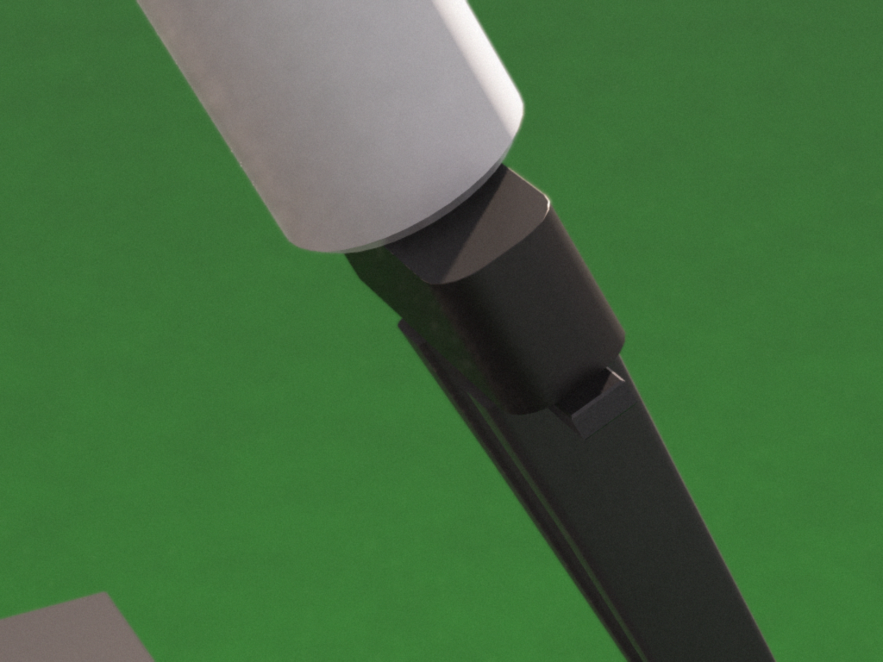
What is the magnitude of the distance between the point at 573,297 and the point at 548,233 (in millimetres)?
13

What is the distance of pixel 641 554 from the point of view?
64.3cm

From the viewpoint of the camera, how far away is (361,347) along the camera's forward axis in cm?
287.8

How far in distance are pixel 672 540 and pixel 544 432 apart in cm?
4.1

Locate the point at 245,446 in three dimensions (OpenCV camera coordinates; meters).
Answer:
(-0.164, 0.097, 2.738)

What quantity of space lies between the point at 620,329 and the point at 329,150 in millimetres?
63

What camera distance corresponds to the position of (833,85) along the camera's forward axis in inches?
131.21

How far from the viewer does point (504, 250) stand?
0.580m

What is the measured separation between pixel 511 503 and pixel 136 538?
1.009 feet

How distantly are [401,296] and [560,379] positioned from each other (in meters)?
0.048

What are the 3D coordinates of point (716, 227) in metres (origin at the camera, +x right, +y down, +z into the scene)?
(0.259, -0.097, 3.075)

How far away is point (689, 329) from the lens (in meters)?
2.915

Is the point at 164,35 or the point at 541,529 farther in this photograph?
the point at 541,529

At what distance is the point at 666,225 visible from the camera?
10.095 ft

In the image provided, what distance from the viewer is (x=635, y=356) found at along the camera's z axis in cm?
287.4

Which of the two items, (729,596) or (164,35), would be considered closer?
(164,35)

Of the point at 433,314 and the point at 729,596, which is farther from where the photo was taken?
the point at 729,596

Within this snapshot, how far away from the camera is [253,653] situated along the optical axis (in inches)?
98.15

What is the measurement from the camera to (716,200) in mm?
3121

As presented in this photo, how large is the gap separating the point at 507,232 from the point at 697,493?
6.962 ft

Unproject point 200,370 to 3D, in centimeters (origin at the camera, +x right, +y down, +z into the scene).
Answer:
(-21.0, 3.4, 284.1)
